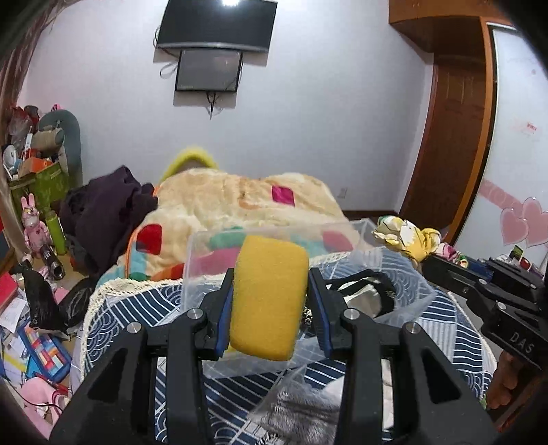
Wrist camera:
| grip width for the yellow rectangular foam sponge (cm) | 3.5 |
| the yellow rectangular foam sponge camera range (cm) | 10.5 |
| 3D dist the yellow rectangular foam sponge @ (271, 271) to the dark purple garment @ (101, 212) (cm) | 57.6 |
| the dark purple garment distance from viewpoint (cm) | 43.3 |
